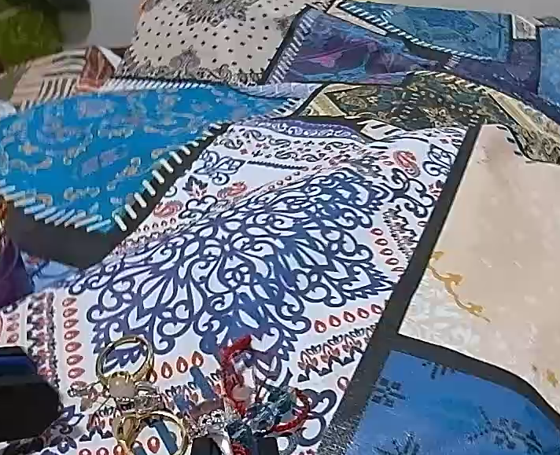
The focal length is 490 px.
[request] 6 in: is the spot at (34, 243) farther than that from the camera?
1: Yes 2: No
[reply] 1: Yes
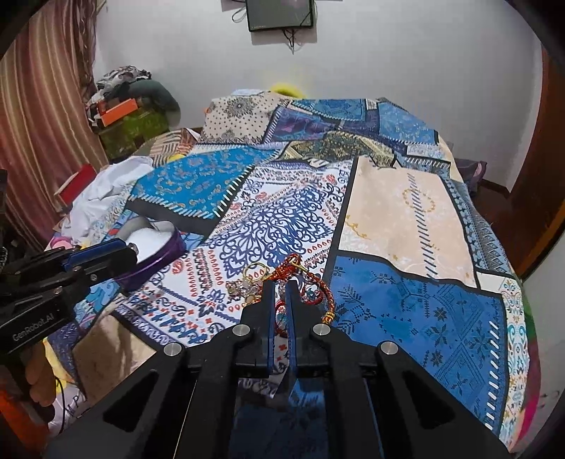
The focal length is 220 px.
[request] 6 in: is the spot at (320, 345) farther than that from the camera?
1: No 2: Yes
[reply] 1: No
